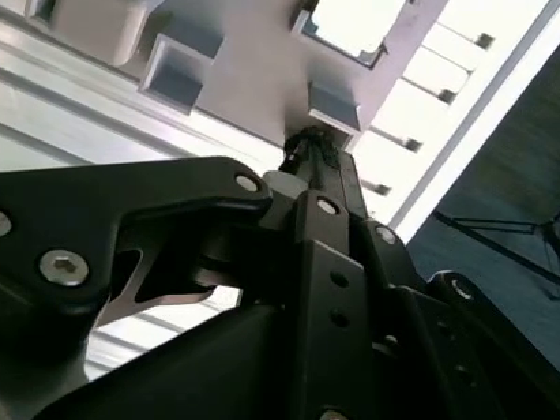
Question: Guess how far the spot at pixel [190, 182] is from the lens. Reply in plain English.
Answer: Looks like 10.8 centimeters.

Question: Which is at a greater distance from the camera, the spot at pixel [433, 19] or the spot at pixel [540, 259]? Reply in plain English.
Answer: That's the spot at pixel [540, 259].

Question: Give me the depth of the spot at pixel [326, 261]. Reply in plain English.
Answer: I'd say 10.0 centimeters.

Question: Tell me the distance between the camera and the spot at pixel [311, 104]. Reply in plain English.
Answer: Around 31.4 centimeters.

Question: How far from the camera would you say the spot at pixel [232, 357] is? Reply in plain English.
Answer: The depth is 7.9 centimeters.

